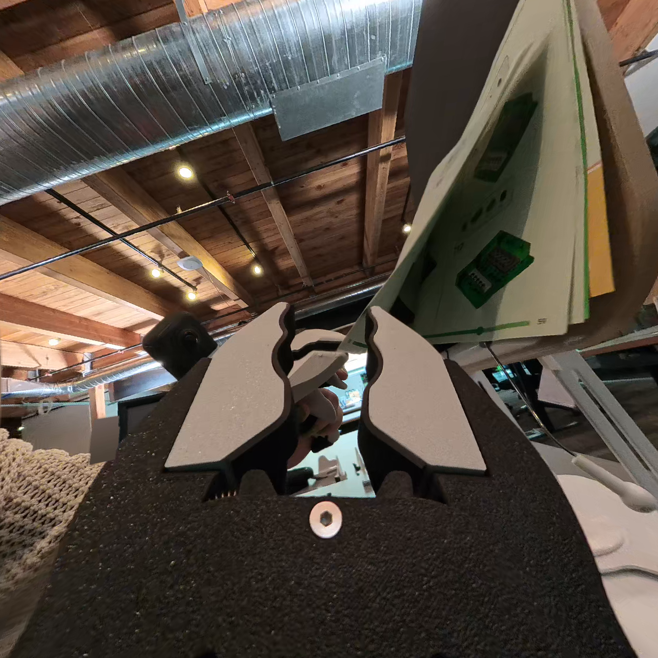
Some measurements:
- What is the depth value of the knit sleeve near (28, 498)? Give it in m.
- about 0.28 m
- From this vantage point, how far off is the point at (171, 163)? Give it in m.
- about 2.62 m
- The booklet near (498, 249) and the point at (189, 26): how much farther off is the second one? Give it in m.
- about 1.15 m
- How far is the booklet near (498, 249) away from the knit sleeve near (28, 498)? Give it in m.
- about 0.47 m
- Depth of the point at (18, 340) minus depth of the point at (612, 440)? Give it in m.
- about 4.10 m
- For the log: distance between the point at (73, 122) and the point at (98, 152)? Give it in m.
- about 0.16 m
